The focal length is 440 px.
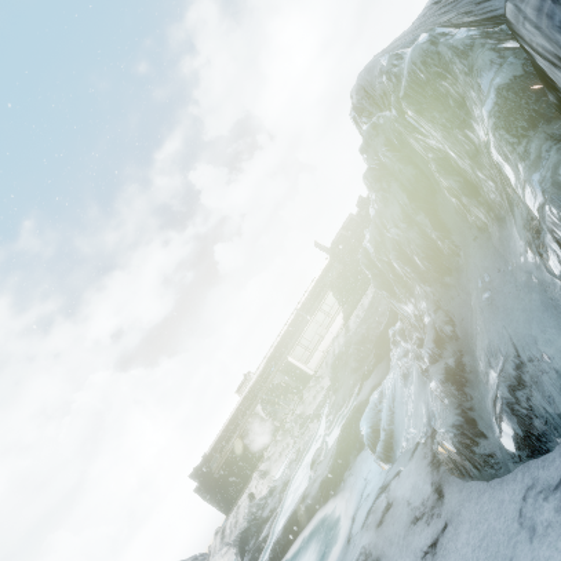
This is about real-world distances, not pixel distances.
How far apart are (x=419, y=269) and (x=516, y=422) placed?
8.97ft

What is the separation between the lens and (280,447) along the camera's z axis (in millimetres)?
34282

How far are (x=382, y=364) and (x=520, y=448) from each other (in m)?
10.6

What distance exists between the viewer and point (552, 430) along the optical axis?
5063 mm

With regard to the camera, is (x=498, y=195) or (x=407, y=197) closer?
(x=498, y=195)

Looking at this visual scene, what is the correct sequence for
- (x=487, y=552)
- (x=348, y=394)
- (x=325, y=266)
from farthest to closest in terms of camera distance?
(x=325, y=266), (x=348, y=394), (x=487, y=552)

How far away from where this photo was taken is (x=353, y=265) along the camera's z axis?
3968 centimetres

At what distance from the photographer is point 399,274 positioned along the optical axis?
7.73 metres

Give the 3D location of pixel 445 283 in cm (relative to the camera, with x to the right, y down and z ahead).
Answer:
(259, 4, 675)

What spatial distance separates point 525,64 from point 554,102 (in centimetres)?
53

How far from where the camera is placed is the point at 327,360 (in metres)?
36.8

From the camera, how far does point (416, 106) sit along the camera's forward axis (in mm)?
5714

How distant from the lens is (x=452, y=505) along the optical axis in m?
6.49

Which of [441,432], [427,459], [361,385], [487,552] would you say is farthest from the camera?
[361,385]

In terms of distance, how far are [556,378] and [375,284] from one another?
150 inches

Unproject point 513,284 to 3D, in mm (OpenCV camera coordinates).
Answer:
(2935, 48, 5415)

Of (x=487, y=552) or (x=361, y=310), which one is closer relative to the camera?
(x=487, y=552)

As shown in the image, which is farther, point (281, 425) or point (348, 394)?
point (281, 425)

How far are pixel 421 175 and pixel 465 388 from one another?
3424 mm

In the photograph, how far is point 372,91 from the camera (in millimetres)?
8901

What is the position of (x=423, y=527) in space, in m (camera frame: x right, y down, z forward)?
(2.24, 3.80, 6.82)

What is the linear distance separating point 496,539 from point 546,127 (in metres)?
4.67

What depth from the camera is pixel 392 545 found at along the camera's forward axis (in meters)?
7.42
